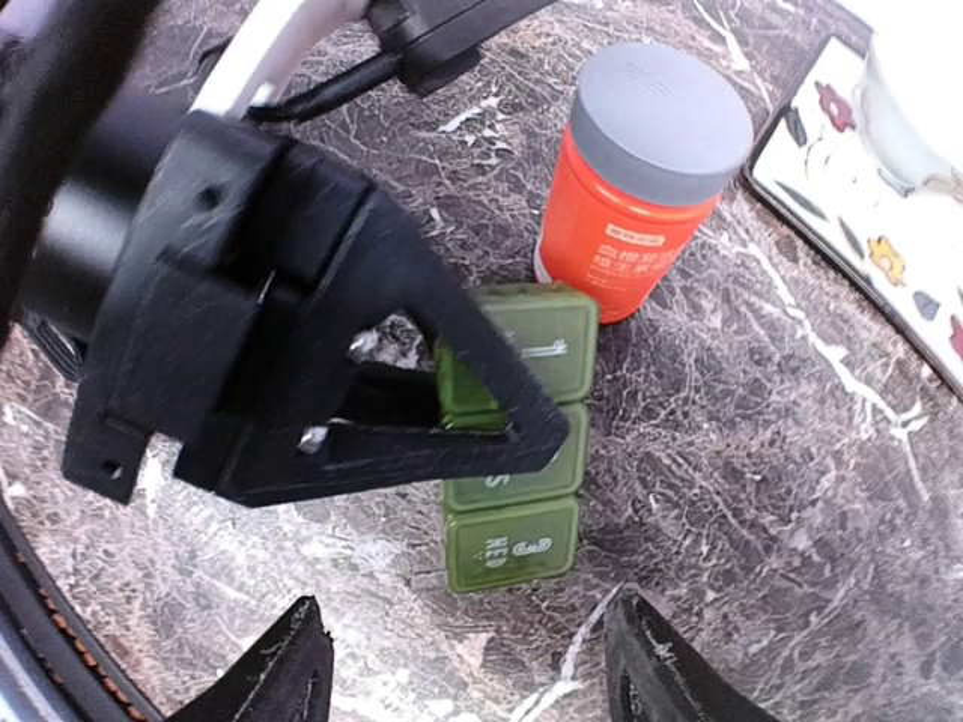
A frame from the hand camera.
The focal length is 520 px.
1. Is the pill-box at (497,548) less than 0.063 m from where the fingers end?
yes
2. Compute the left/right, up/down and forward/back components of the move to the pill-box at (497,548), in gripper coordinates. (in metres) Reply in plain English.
Using the gripper's own axes, the move from the fingertips to the pill-box at (497,548) is 0.008 m right, 0.022 m down and 0.042 m forward.
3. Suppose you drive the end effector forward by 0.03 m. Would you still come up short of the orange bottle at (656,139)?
yes
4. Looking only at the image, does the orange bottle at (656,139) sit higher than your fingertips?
Yes.
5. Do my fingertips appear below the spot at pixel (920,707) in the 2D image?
No.
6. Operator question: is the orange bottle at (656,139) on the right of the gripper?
yes
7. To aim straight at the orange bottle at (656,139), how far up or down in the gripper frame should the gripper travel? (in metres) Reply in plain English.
In the gripper's own frame, the orange bottle at (656,139)'s up/down displacement from the approach line is 0.088 m up.
